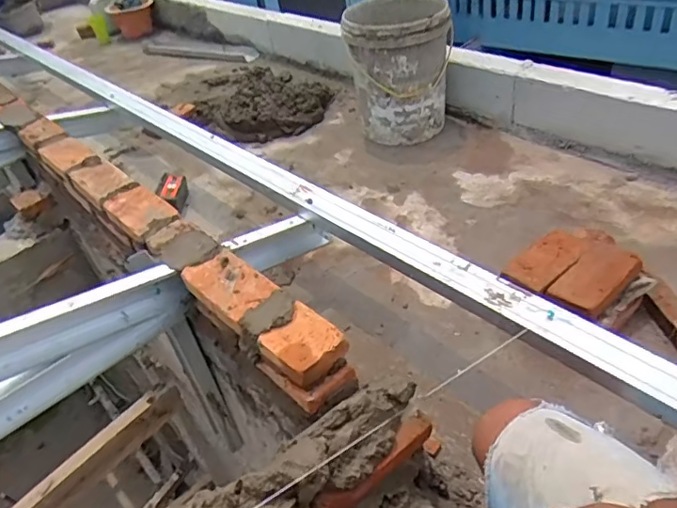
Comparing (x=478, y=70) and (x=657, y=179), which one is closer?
(x=657, y=179)

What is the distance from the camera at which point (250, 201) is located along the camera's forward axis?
1557mm

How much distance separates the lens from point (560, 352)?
2.460ft

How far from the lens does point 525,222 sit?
51.87 inches

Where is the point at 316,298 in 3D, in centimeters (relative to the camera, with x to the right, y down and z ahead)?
(-4.8, 9.7, 119.5)

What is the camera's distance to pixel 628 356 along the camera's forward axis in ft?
2.34

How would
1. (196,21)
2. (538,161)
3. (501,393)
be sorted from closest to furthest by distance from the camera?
(501,393)
(538,161)
(196,21)

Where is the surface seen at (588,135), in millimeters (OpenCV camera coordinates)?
(636, -301, 1368)

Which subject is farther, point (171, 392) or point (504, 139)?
point (171, 392)

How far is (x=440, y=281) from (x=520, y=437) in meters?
0.31

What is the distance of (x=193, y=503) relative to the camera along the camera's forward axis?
55.8 cm

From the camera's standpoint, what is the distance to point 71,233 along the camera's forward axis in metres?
1.60

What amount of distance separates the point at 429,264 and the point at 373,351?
0.24 m

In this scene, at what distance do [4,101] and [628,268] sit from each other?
1.76 m

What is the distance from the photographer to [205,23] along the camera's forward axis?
102.58 inches

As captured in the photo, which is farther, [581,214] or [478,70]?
[478,70]

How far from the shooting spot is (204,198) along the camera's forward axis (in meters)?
1.51

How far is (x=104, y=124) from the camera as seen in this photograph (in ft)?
6.69

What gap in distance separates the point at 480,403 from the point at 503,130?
92.1cm

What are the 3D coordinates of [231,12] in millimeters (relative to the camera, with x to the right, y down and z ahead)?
(-478, -1082, 2434)

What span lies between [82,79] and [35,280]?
2.200 ft

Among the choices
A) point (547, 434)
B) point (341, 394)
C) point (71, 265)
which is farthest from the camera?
point (71, 265)

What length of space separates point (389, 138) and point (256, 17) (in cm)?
109.1
